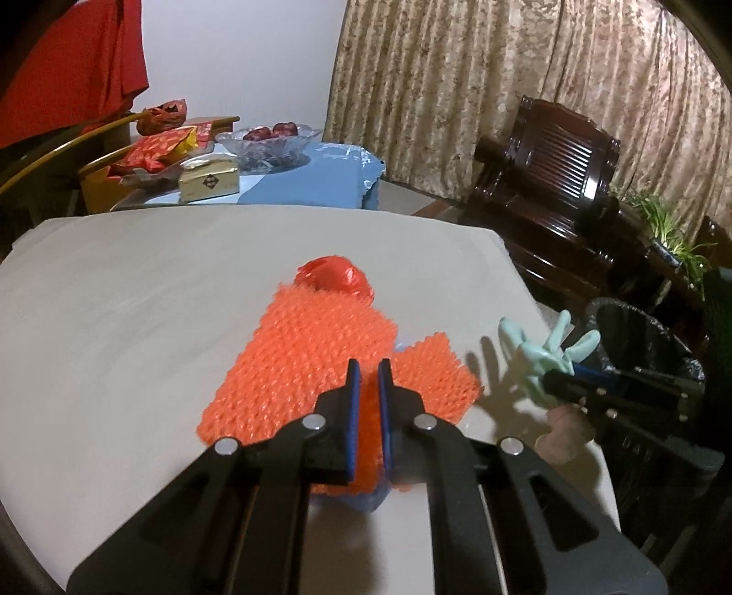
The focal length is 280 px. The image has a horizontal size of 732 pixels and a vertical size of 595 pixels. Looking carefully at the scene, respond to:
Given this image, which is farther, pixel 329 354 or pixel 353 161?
pixel 353 161

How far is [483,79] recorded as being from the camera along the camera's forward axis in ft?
4.586

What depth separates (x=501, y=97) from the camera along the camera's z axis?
4.516 ft

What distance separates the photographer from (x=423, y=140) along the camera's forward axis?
1879 mm

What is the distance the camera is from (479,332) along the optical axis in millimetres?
280

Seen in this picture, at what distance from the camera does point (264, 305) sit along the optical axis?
26.8 cm

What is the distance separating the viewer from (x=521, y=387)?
0.594ft

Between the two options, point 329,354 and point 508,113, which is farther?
point 508,113

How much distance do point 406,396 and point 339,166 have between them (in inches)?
26.75

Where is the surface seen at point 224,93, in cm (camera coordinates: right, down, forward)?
(-91.5, -130.3, 123.5)

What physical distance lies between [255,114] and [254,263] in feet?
6.158

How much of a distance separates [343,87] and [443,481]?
2642 mm

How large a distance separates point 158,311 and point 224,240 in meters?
0.145

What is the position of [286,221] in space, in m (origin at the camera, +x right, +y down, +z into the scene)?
(-0.124, -0.118, 0.397)

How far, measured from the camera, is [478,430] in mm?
195

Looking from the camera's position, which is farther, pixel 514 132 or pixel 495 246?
pixel 514 132

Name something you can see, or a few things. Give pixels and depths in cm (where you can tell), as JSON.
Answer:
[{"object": "glass fruit bowl", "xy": [269, 137]}, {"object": "dark wooden chair", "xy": [562, 182], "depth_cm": 129.1}, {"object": "blue-covered side table", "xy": [297, 182], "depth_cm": 53.4}, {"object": "beige table", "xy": [137, 293], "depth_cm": 25.0}, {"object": "crumpled red wrapper", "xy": [336, 277], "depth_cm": 24.4}, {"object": "gold box", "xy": [208, 182], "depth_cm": 42.4}]

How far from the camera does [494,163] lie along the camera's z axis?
3.500 ft
